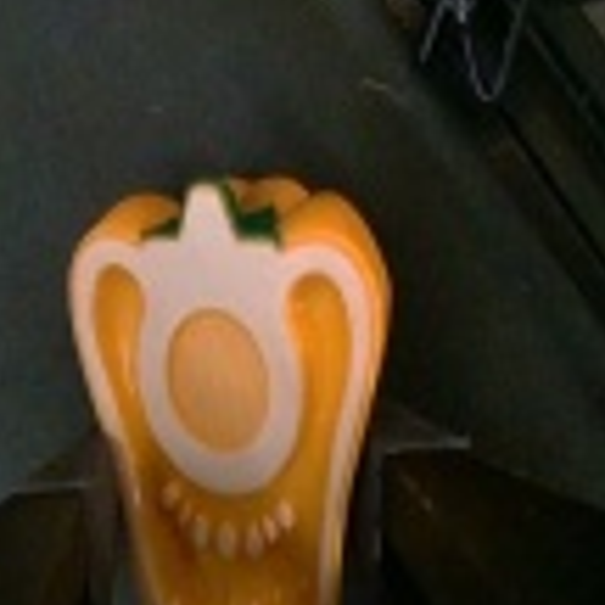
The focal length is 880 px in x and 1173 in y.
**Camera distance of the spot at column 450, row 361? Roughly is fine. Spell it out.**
Sixteen centimetres

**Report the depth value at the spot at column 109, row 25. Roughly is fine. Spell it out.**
Fifteen centimetres

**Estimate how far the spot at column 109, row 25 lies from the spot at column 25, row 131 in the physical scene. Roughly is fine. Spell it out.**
Two centimetres

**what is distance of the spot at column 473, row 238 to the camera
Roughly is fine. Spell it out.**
Sixteen centimetres

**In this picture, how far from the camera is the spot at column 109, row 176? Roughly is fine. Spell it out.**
Sixteen centimetres

